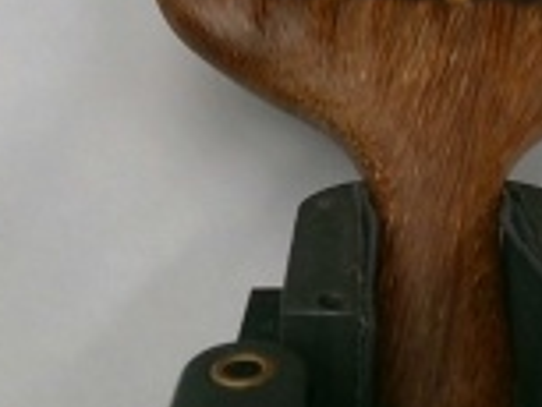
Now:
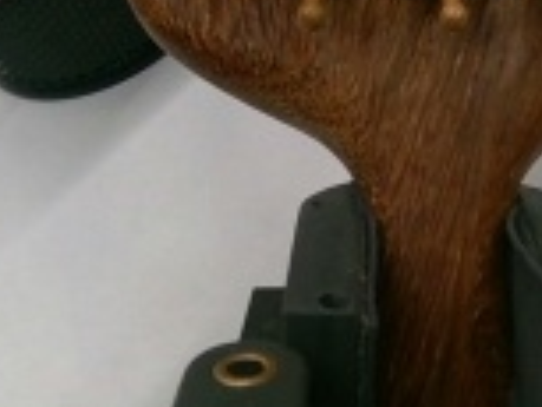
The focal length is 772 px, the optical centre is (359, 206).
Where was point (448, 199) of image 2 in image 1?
moved
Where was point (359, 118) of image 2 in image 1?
moved
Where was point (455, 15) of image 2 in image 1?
moved
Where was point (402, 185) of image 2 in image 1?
moved
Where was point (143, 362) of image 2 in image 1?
out of view
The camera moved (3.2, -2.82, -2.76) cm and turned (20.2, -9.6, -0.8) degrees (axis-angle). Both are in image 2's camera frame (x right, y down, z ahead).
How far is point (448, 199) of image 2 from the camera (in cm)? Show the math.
In image 1: it moved, so can't triangulate
Depth by eye ≈ 9.1 cm
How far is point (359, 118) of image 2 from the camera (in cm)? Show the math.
In image 1: it moved, so can't triangulate
Depth by eye ≈ 9.0 cm
